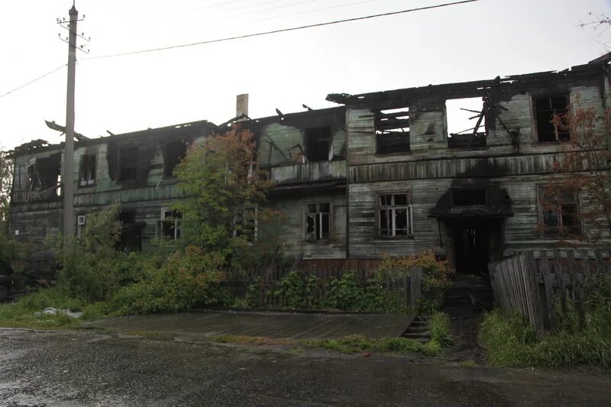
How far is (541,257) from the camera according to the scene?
22.3ft

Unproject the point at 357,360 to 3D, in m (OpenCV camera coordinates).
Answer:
(0.78, 2.33, 6.47)

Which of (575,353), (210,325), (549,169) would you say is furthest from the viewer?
(549,169)

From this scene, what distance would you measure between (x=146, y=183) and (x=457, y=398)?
2250cm

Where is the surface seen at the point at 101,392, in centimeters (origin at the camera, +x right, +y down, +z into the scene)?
(-232, 215, 495)

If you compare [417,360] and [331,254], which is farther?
[331,254]

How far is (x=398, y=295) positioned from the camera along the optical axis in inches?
447

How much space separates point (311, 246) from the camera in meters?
19.8

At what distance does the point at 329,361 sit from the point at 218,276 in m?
7.45

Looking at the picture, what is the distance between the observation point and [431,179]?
1778 cm

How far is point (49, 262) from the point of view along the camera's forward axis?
69.1 ft

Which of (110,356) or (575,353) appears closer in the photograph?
(575,353)

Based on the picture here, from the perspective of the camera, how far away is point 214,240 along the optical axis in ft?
48.8

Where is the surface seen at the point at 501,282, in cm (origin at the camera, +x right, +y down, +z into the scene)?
(453, 182, 1006)

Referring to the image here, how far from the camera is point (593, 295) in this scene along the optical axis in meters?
6.22

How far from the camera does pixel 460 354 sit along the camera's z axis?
22.1 ft

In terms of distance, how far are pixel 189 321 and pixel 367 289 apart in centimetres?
471

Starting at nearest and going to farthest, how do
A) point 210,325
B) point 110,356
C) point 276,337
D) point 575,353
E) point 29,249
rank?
point 575,353 → point 110,356 → point 276,337 → point 210,325 → point 29,249

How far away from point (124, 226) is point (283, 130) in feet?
33.2

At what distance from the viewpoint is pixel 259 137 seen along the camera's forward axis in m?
22.0

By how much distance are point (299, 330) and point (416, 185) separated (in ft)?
34.7

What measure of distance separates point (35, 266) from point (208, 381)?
19667 mm

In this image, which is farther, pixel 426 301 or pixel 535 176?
pixel 535 176
